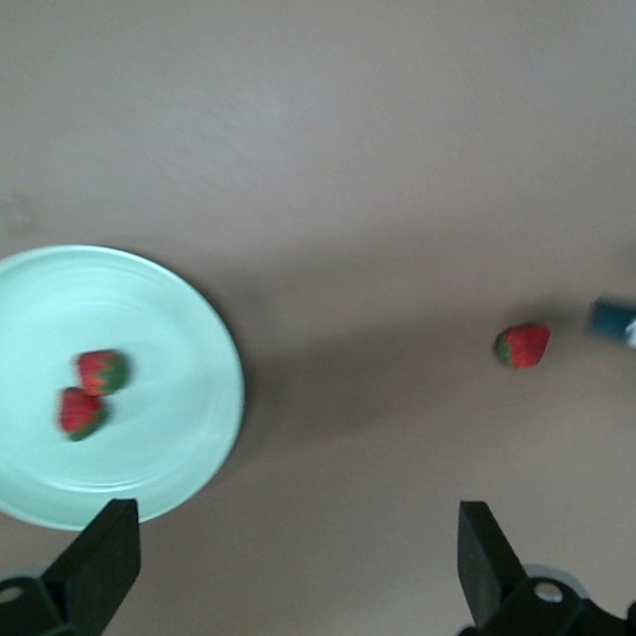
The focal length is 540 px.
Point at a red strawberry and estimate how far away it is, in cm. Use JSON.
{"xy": [84, 413], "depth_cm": 35.8}
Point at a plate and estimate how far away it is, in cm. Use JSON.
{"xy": [3, 342], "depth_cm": 35.8}
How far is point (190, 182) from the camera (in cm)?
36.2
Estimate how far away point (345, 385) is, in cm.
40.6
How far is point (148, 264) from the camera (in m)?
0.345
